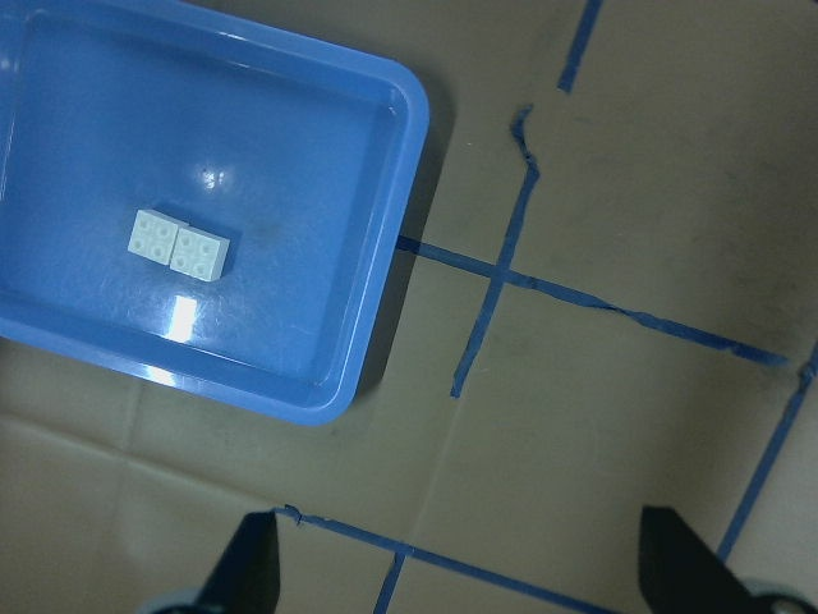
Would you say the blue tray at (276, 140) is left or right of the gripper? left
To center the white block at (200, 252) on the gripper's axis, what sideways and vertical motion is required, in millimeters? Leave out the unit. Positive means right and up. [-169, 66]
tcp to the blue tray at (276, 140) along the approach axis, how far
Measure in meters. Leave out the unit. 0.297
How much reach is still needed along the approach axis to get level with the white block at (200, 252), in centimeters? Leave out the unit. 28.8
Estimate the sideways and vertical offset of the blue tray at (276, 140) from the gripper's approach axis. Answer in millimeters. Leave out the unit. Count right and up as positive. [-113, 149]
